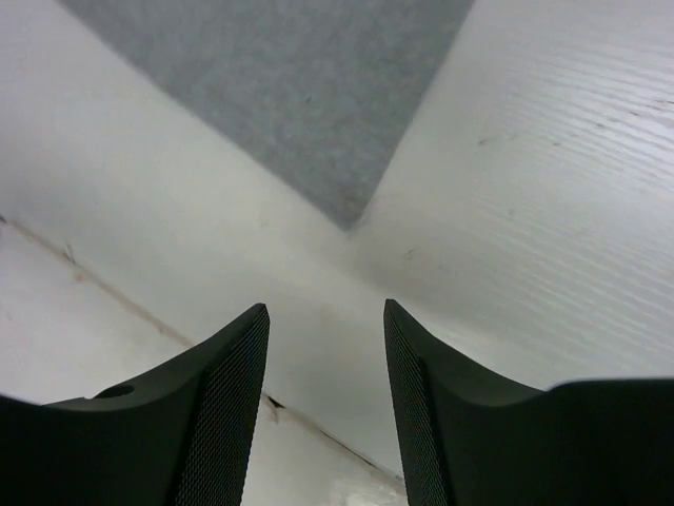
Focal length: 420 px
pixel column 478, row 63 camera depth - 18.0 centimetres
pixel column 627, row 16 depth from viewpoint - 15.8 centimetres
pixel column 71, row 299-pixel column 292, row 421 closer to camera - pixel column 292, row 421
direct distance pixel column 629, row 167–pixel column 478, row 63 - 7.5 centimetres
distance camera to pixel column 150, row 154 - 25.9 centimetres
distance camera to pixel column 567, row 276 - 17.8 centimetres
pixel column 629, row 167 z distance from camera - 16.4 centimetres
